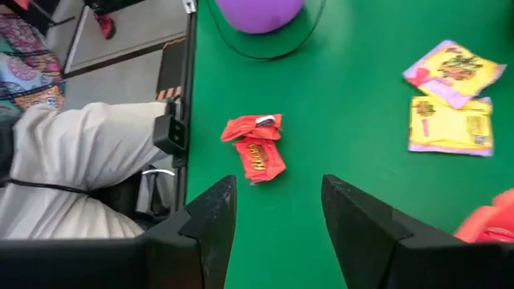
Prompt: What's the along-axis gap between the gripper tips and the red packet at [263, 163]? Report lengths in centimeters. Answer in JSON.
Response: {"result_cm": 20.9}

